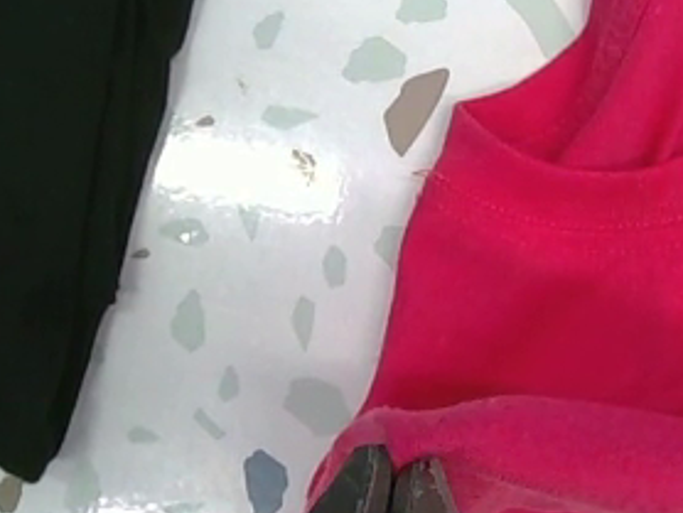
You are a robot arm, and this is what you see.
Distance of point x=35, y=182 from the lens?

~10.3 inches

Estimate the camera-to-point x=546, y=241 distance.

~10.2 inches

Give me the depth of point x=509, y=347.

~10.4 inches

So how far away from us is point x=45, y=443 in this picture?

~10.5 inches

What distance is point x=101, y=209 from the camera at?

~10.4 inches

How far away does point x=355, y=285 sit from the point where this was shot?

~10.9 inches

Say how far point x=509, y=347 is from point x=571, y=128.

~2.5 inches

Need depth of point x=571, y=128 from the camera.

~10.4 inches

